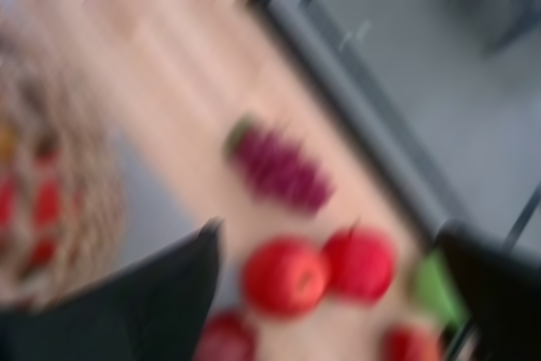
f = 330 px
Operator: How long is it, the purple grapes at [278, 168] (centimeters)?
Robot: 13.6
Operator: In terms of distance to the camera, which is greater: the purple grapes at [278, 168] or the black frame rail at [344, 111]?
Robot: black frame rail
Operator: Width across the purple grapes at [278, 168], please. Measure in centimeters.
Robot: 6.9
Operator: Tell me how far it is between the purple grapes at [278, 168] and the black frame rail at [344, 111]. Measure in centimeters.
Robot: 16.1
